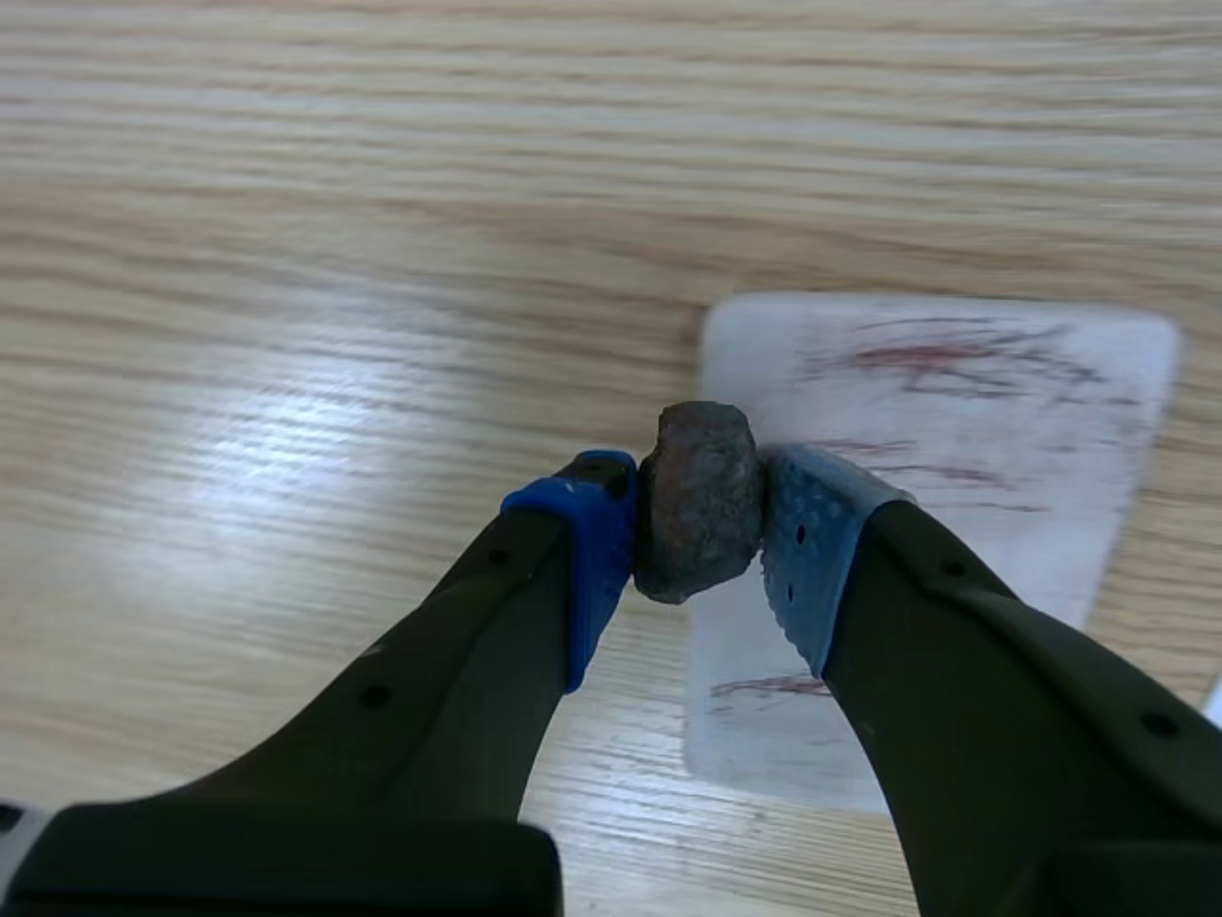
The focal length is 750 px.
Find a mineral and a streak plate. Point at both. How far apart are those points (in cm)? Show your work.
Mineral: at (695, 499), depth ≈ 12.2 cm
Streak plate: at (993, 411), depth ≈ 10.6 cm
Offset across the image ≈ 4.3 cm
Depth offset = 12.2 - 10.6 = 1.6 cm
Distance = √(offset across the image² + depth offset²) = √(4.3² + 1.6²) = 4.6 cm
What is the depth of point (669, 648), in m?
0.155
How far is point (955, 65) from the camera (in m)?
0.096
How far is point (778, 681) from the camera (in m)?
0.133
